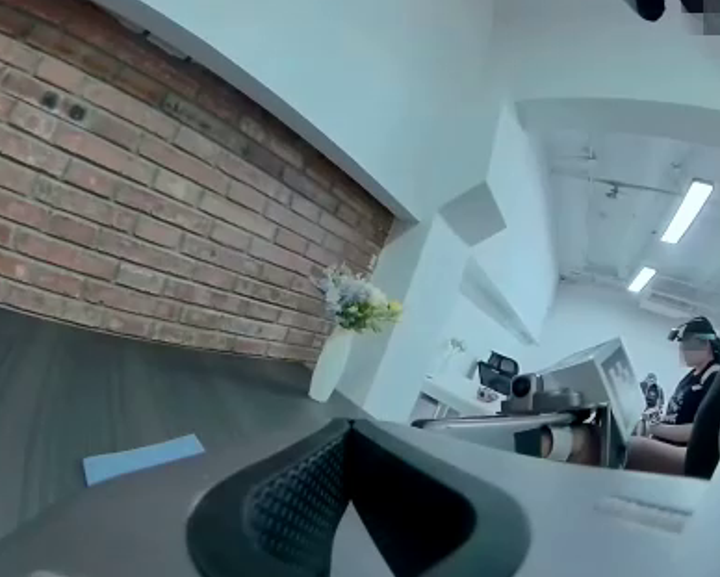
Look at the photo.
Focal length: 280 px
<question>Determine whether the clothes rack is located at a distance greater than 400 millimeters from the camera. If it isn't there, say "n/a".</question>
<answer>n/a</answer>
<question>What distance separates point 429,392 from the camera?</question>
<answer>Around 1477 millimeters.</answer>
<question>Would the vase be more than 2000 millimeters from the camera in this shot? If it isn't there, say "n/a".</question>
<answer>No.</answer>
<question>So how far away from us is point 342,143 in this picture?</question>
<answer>Around 711 millimeters.</answer>
